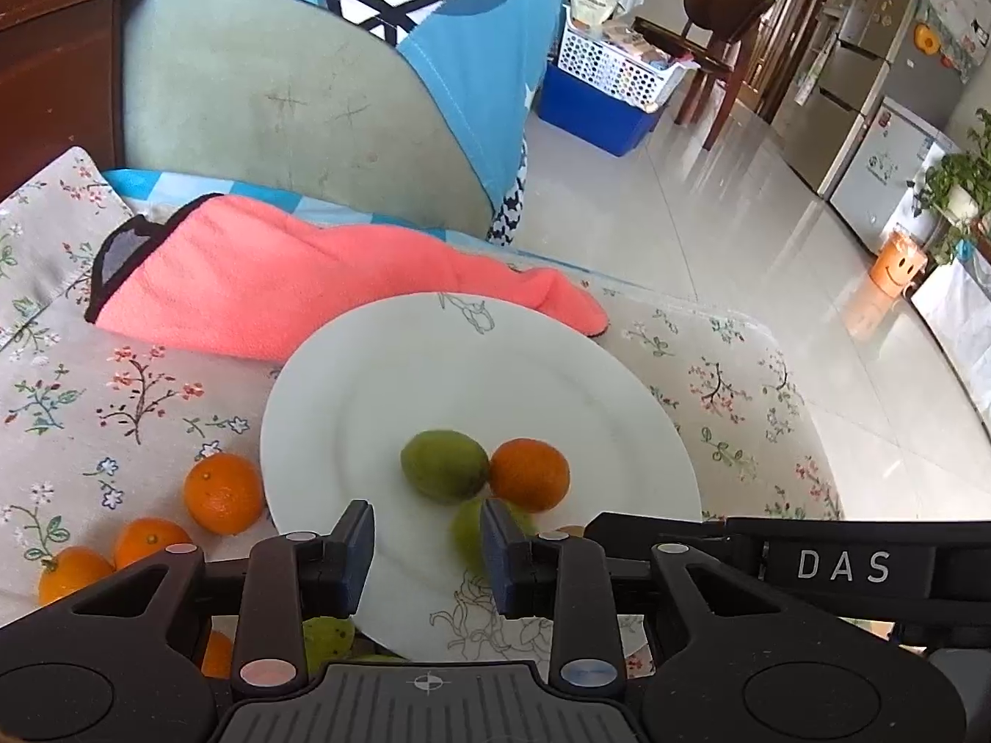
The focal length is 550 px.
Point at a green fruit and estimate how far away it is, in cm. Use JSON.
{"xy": [448, 468], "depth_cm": 21.4}
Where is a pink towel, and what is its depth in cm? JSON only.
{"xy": [236, 276], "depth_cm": 26.3}
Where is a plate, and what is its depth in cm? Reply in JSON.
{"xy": [488, 368], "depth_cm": 28.5}
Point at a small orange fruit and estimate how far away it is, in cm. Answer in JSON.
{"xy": [145, 534], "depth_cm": 16.6}
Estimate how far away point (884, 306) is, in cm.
163.4
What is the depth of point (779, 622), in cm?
6.2
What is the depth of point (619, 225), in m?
1.256
